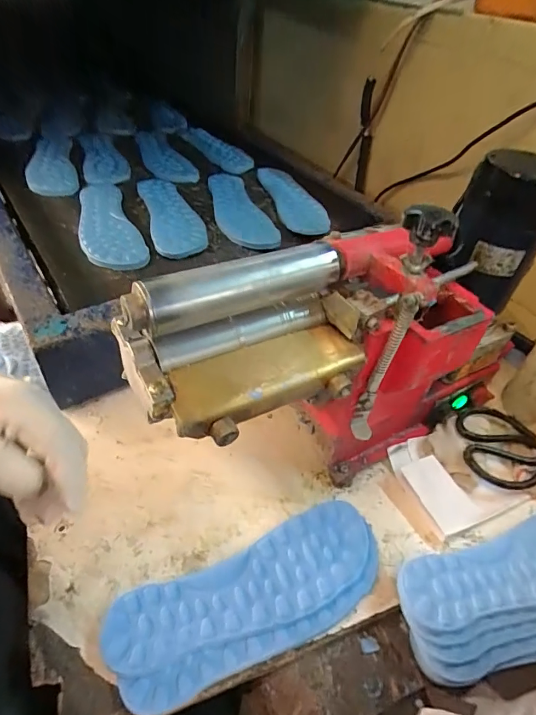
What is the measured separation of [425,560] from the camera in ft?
1.309

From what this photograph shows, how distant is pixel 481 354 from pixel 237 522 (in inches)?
13.91

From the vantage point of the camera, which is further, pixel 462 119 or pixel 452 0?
pixel 462 119

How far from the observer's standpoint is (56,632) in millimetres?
366

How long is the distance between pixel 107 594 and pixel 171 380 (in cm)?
23.0

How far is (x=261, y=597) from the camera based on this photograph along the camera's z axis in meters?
0.379

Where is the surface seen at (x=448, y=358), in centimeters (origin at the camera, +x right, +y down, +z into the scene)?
(16.5, 0.1, 39.2)

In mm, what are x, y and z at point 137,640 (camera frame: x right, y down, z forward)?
(-107, 232, 350)

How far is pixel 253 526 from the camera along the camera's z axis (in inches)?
17.36

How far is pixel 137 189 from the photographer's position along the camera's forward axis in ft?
2.354

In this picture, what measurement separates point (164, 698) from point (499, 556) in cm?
32.0

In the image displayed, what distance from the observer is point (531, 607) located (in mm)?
380

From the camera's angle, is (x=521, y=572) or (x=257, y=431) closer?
(x=521, y=572)

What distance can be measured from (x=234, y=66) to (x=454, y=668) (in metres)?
0.954

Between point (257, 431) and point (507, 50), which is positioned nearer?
point (257, 431)

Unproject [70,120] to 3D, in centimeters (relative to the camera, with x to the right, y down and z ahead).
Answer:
(-42.1, -50.7, 91.4)

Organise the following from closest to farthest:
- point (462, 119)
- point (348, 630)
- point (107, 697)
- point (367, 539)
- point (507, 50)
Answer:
point (107, 697) → point (348, 630) → point (367, 539) → point (507, 50) → point (462, 119)

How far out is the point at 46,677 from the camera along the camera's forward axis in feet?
1.137

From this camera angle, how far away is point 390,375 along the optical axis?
0.388 meters

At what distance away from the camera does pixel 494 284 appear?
47.3 cm

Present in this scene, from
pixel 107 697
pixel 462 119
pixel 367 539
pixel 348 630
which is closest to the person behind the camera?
pixel 107 697

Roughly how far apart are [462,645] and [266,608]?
0.554ft

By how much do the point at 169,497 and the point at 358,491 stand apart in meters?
0.209
